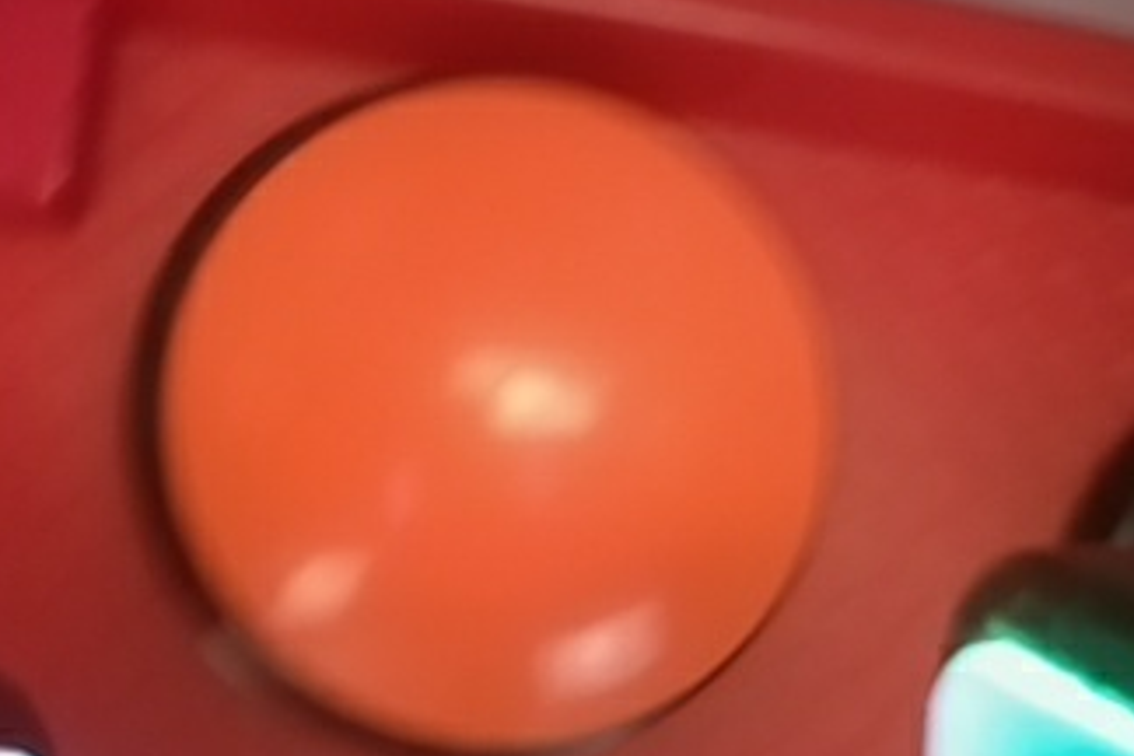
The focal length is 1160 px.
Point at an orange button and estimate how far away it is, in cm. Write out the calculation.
Position in the image: (491, 404)
Endpoints: (259, 177), (732, 650)
Size in pixels = √((732 - 259)² + (650 - 177)²) = 669 px
Actual size ≈ 7.2 cm
Depth = focal length × actual size / size in pixels = 1160 × 7.2 / 669 = 12.5 cm
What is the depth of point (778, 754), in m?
0.15
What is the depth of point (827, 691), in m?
0.15
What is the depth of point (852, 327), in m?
0.16
